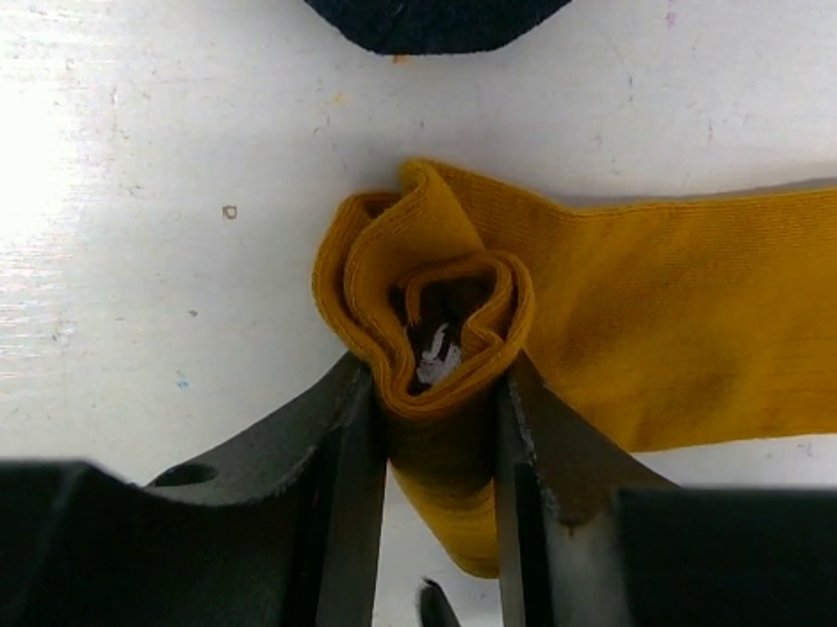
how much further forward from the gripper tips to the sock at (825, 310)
The sock at (825, 310) is 1.3 inches ahead.

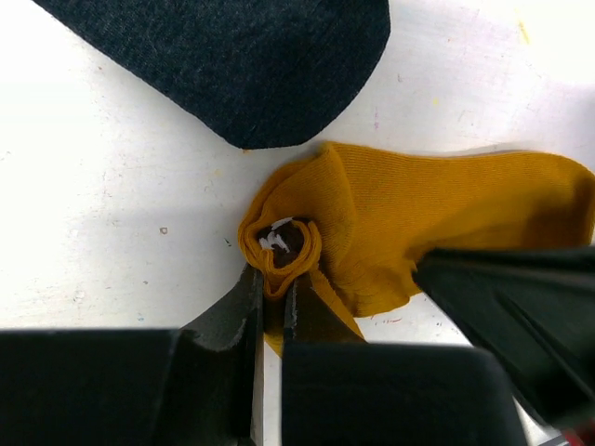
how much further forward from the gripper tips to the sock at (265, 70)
The sock at (265, 70) is 1.3 inches ahead.

